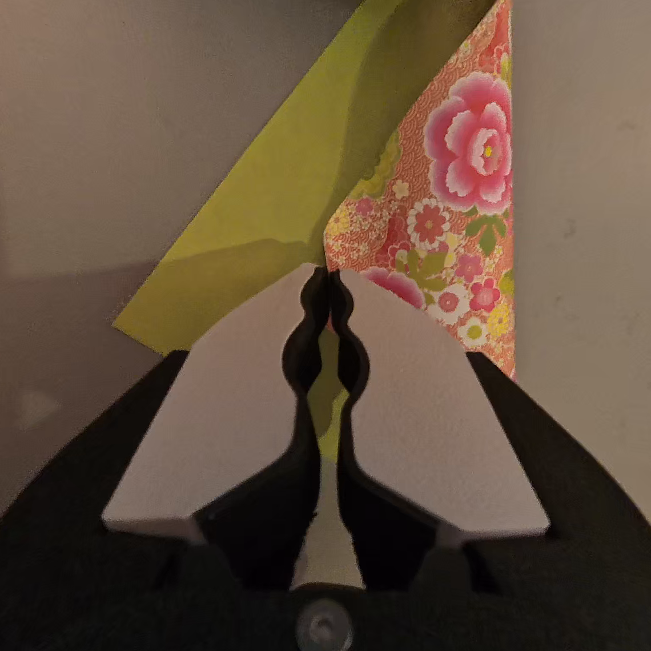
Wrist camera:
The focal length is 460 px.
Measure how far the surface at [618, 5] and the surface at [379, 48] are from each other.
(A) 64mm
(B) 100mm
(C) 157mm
B
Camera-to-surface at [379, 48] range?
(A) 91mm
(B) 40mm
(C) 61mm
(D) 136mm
D
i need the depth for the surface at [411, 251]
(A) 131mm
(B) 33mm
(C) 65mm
A
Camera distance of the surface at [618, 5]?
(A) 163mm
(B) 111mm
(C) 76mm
A
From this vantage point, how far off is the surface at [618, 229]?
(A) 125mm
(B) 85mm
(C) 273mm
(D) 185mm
D
